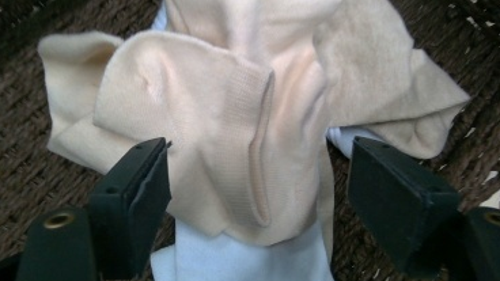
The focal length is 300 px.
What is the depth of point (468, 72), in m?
0.200
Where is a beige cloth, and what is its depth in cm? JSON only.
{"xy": [284, 60], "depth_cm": 14.1}
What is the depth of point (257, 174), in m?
0.137
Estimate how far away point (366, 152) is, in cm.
8.9
